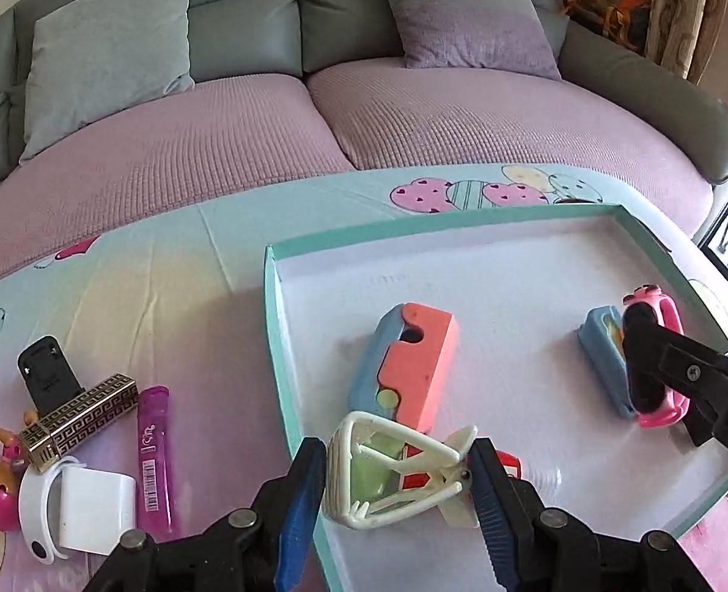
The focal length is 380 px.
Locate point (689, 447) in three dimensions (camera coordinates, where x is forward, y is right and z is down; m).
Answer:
(0.154, 0.204, 0.086)

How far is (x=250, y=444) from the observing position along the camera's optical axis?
172mm

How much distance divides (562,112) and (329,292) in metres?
0.567

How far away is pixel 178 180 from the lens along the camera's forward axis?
36.6 cm

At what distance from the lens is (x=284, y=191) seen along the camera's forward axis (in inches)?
12.62

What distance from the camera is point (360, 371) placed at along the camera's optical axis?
0.180 metres

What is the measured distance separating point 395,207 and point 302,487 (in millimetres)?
247

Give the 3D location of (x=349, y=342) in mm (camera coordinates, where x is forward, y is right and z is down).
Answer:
(208, -8, 26)

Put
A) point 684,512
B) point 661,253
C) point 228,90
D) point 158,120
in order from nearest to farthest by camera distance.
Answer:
1. point 684,512
2. point 661,253
3. point 158,120
4. point 228,90

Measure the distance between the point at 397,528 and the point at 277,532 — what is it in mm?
96

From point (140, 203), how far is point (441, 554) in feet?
1.338

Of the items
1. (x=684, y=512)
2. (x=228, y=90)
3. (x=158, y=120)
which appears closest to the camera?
(x=684, y=512)

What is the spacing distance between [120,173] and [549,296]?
484 mm

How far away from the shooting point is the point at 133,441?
0.169 m

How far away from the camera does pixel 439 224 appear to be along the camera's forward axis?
0.799 feet

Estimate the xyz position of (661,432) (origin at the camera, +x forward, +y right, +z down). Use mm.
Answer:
(162, 179, 75)

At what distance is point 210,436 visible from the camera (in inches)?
6.83

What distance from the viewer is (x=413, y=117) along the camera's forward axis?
0.456m

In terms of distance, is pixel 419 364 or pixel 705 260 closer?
pixel 419 364

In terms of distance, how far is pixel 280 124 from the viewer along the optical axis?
460mm

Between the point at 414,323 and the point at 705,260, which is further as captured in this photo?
the point at 705,260

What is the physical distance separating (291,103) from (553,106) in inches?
17.44

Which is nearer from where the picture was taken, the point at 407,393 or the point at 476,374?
the point at 407,393
